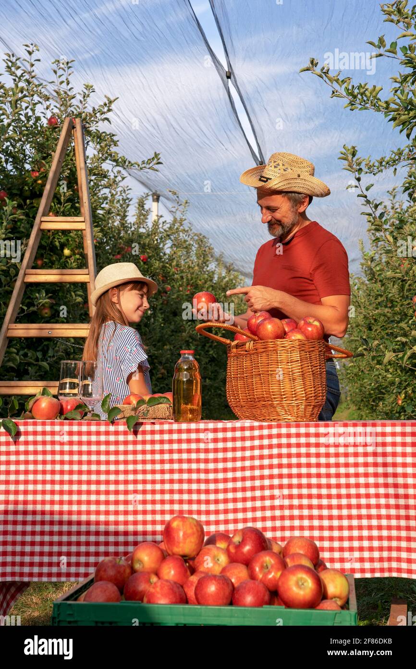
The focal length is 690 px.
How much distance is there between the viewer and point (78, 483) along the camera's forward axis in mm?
2453

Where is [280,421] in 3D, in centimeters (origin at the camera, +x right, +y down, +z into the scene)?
(25, 31, 243)

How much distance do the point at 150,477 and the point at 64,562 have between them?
429mm

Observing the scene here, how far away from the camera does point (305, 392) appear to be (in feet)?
7.87

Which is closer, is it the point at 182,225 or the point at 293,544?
the point at 293,544

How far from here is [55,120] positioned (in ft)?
19.0

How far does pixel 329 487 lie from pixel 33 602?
2353 mm

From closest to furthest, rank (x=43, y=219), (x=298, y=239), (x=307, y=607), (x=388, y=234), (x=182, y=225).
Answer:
(x=307, y=607) → (x=298, y=239) → (x=388, y=234) → (x=43, y=219) → (x=182, y=225)

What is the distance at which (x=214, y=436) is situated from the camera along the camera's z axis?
2426mm

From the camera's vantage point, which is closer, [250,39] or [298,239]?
[298,239]

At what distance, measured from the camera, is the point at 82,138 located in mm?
5238

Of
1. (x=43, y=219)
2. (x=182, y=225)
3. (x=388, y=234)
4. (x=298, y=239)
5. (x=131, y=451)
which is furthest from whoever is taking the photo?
(x=182, y=225)

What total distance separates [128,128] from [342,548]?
488cm

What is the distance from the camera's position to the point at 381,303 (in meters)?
6.36

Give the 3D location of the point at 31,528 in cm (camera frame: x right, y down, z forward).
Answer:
(-63, 68, 244)

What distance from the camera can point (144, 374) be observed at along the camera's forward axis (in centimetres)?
362

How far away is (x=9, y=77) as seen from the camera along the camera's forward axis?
559 cm

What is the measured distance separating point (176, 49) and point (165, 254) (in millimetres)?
3661

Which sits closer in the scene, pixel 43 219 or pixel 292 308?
pixel 292 308

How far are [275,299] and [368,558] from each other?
39.7 inches

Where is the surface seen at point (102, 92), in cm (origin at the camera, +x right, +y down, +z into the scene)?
(-90, -207, 591)

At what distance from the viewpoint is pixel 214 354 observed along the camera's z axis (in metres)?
10.7

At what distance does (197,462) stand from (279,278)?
3.89 ft
